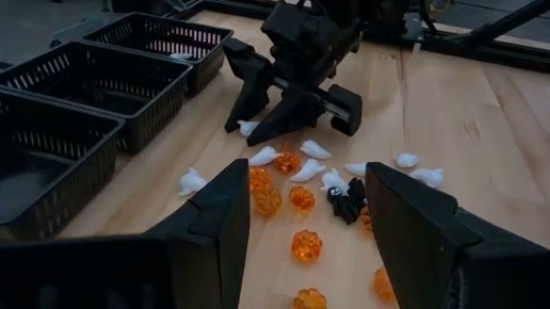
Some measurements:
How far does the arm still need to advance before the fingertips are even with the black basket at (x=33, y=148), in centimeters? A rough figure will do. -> Still 19 centimeters.
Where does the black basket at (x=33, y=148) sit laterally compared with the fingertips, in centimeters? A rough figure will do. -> 25 centimeters left, approximately.
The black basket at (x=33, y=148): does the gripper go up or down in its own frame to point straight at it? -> Shift down.
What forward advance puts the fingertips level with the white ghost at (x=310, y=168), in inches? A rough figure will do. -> The white ghost at (x=310, y=168): 7 inches.
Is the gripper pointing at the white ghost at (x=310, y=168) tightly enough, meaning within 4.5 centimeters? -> No.
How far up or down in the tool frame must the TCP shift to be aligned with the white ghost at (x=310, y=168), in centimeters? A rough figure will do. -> Move 10 centimeters down.
